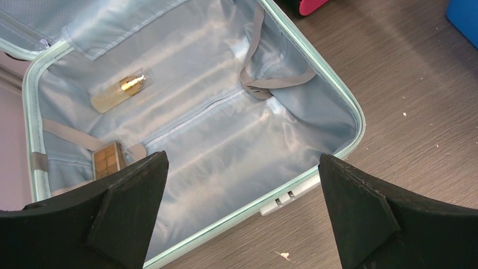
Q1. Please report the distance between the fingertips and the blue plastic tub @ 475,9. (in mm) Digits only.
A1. 443

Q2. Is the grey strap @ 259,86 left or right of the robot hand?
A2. right

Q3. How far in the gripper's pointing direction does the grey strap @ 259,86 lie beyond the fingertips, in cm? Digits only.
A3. 24.7

